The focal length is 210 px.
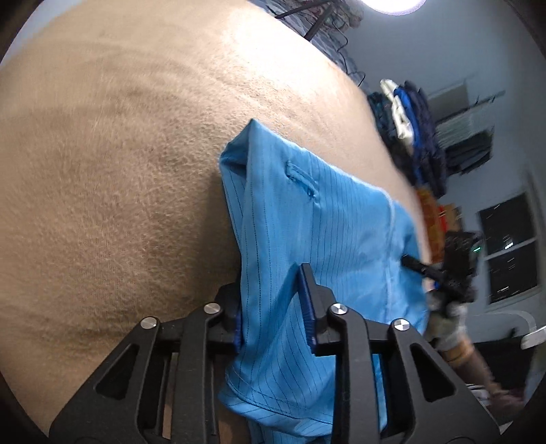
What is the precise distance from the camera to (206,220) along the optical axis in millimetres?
107

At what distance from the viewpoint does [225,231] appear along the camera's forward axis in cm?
11.3

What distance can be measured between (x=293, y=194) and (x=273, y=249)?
0.112ft

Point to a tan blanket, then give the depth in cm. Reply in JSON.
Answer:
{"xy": [119, 171], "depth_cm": 8.0}

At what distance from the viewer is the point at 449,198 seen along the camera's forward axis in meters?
2.333

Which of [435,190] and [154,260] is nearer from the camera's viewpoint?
[154,260]

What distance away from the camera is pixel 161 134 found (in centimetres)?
9.9

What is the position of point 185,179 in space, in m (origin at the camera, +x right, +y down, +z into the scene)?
(-0.047, -0.020, 0.104)

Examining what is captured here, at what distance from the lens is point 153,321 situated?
6.3cm

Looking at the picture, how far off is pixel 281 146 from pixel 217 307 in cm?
8.4

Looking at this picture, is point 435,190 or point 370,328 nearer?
point 370,328

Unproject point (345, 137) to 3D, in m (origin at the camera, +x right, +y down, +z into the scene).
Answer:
(0.105, -0.117, 0.282)

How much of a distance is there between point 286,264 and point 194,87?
131 millimetres

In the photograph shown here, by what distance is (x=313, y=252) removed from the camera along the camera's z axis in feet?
0.402

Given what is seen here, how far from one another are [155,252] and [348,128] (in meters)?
0.327

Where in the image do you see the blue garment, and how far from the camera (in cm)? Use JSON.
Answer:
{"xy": [328, 219], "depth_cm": 13.2}

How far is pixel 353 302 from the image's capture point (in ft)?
0.496

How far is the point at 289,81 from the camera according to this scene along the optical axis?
22.2cm

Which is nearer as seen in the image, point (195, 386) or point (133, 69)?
point (195, 386)
